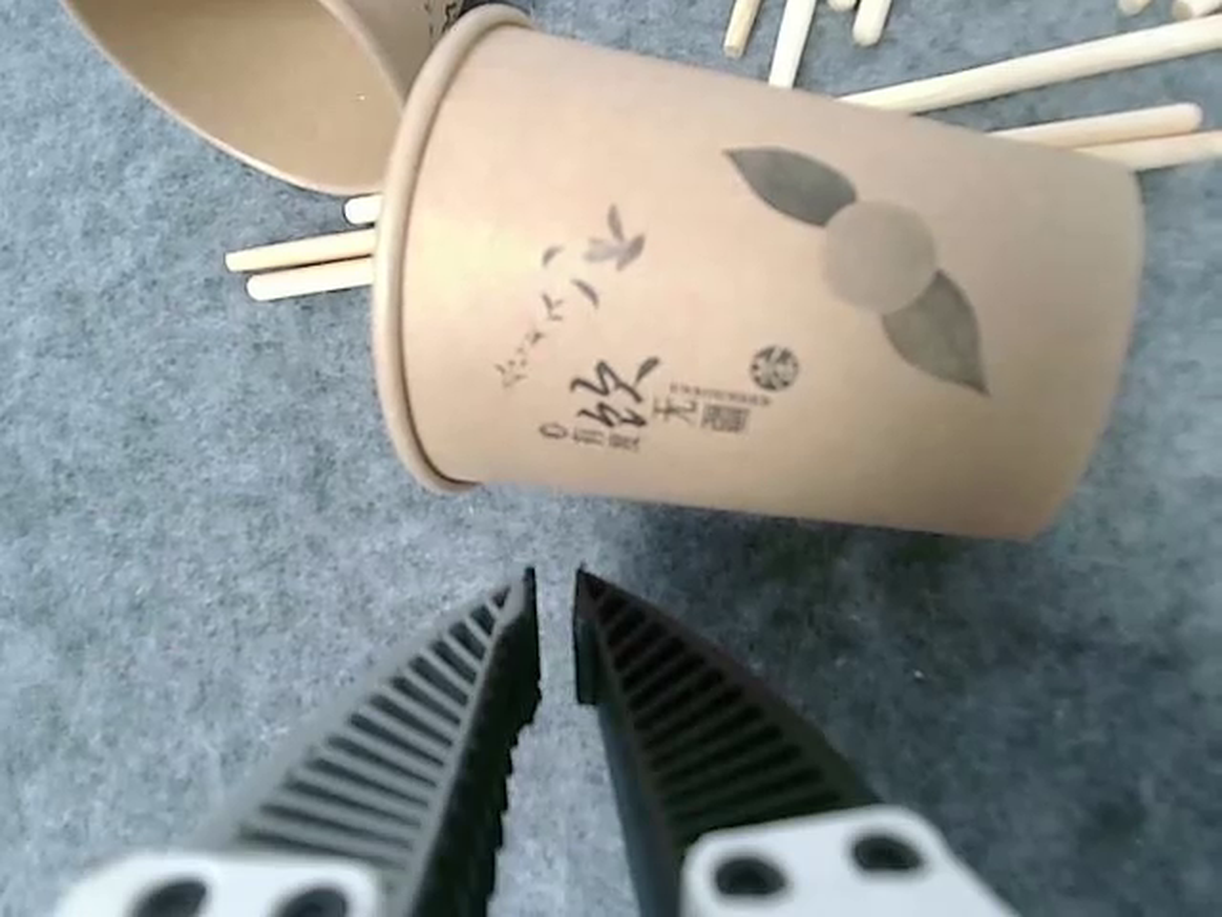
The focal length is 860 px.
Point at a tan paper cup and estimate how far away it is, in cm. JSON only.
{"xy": [669, 281], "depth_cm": 9.1}
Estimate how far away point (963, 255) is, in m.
0.090
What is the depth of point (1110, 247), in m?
0.093
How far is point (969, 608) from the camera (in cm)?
13.5
